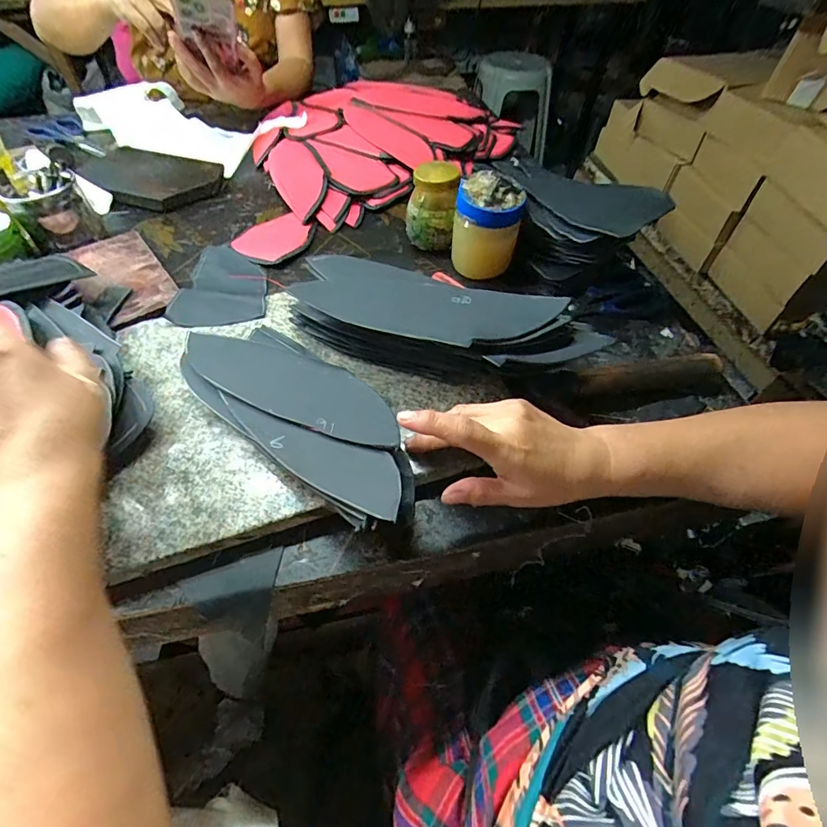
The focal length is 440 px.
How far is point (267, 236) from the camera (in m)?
0.585
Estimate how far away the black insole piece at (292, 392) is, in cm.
36.4
